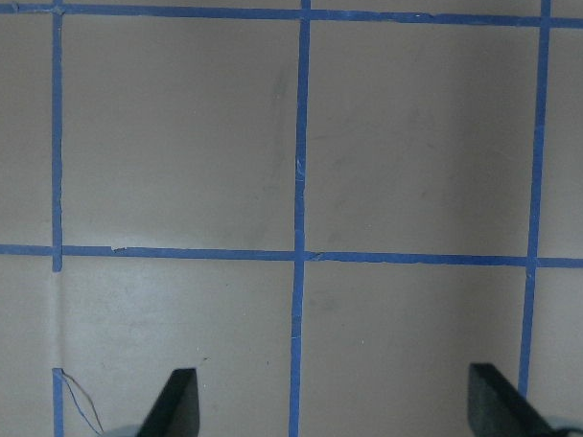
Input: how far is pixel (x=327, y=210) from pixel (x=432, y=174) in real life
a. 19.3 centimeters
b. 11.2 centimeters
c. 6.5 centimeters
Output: b
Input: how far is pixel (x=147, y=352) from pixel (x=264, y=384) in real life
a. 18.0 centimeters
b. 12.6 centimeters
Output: b
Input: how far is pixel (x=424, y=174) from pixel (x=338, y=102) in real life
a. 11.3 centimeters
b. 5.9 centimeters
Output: a
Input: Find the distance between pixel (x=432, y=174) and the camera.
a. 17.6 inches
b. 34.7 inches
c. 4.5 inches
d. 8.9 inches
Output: a
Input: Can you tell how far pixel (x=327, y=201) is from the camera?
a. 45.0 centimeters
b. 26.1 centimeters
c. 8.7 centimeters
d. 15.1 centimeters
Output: a
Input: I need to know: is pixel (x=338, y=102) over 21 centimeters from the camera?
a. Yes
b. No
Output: a
